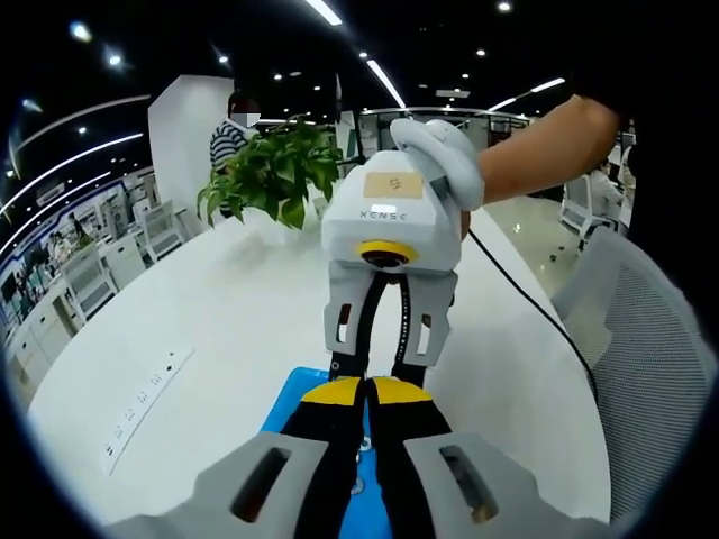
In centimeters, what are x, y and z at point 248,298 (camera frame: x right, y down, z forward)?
(-22.2, 5.3, 41.5)

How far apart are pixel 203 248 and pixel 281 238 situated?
32.6 centimetres

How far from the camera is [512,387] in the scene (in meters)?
0.206

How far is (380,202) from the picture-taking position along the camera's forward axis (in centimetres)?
9.5

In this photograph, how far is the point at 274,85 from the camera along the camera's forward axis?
3.233 meters

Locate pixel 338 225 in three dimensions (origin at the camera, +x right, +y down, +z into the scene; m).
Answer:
(-0.011, -0.019, 0.099)

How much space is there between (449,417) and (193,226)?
3060mm

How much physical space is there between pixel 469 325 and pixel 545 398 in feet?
0.505

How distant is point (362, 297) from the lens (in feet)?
0.517

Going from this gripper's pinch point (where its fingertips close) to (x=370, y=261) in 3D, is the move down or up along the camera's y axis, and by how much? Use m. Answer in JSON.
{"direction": "up", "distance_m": 0.063}

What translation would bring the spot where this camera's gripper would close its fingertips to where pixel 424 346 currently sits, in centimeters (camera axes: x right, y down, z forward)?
(3.5, -0.9, 3.1)

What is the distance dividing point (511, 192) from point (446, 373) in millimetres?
207

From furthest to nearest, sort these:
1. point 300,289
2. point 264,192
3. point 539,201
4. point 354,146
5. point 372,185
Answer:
1. point 539,201
2. point 354,146
3. point 264,192
4. point 300,289
5. point 372,185

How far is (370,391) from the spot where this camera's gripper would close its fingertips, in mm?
11

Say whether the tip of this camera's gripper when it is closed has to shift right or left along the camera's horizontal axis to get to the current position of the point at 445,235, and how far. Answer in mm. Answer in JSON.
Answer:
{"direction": "right", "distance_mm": 32}

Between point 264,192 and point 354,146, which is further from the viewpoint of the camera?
point 354,146

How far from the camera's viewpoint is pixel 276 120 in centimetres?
402.6

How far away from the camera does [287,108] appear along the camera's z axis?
4.088 meters

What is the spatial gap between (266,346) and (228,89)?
3.921 metres

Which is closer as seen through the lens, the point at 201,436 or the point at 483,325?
the point at 201,436

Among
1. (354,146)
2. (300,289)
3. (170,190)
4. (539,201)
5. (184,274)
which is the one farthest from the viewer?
(539,201)

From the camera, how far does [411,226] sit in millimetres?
93

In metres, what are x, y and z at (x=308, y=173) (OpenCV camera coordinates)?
(-0.134, -0.230, 0.521)

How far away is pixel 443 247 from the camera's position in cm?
10.3

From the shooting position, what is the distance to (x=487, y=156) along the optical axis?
181 millimetres

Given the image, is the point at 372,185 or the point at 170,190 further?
the point at 170,190

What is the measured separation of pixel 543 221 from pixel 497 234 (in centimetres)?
333.4
